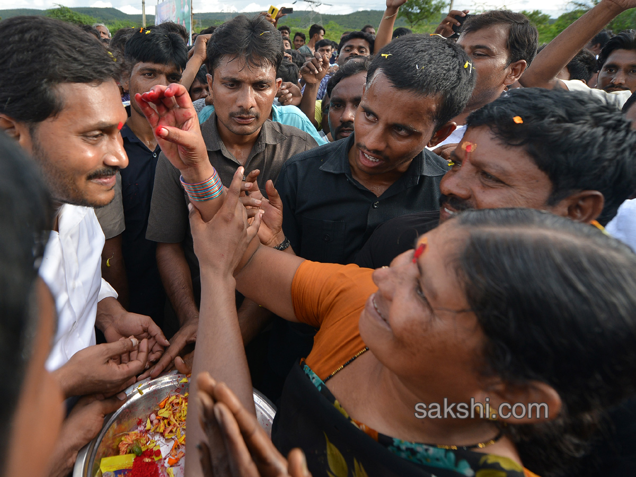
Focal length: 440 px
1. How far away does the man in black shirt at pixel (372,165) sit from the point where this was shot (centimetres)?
80.0 centimetres
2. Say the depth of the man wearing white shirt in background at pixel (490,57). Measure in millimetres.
1130 millimetres
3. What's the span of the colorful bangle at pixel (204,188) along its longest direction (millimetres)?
56 millimetres
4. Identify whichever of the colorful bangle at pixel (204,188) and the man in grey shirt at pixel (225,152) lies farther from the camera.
the man in grey shirt
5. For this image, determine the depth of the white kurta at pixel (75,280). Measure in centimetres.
71.0 centimetres
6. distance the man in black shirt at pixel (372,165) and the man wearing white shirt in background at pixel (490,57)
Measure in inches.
22.7 inches
